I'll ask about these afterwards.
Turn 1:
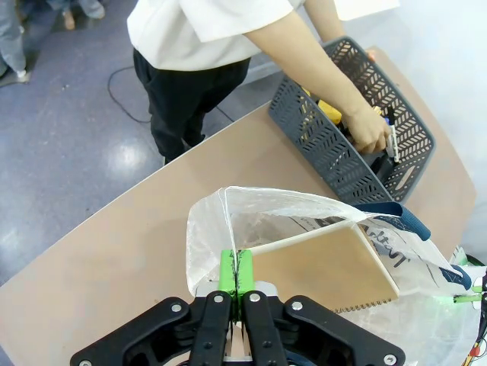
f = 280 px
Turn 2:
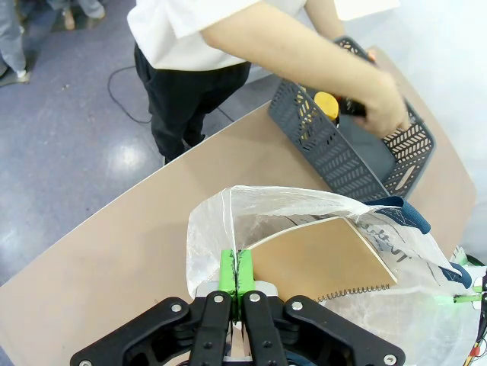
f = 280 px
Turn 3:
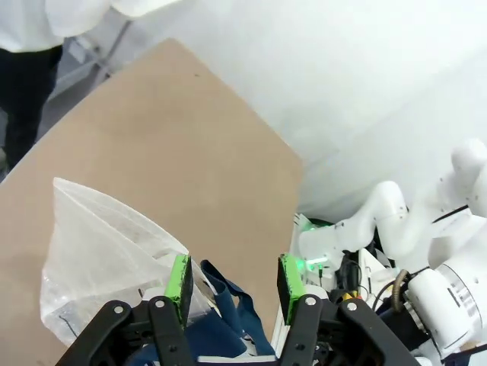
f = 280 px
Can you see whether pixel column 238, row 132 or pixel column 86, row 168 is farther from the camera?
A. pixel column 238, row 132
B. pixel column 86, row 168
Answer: A
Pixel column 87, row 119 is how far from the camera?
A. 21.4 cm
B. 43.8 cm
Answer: B
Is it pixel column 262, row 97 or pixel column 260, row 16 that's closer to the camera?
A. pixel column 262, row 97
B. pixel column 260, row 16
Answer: B
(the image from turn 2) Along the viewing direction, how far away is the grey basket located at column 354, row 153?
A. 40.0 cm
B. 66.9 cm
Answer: A
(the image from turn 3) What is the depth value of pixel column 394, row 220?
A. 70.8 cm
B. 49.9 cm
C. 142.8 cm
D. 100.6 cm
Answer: A
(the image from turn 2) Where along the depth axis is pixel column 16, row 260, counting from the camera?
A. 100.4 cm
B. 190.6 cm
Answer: A
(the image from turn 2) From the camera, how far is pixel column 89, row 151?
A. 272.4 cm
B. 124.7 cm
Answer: B
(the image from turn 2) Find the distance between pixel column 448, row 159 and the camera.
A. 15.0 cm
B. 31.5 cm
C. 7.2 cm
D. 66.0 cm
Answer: D
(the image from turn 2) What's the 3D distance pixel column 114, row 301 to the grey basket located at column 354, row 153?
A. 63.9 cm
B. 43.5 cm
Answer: B
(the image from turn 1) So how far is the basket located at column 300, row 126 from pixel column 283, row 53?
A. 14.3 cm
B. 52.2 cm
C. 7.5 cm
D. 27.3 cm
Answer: A
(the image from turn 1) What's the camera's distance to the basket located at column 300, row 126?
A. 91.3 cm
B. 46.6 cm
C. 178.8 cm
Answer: B
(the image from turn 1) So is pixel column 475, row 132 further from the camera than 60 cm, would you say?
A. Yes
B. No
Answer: A
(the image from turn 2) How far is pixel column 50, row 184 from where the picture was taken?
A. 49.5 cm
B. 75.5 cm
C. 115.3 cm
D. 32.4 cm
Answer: C
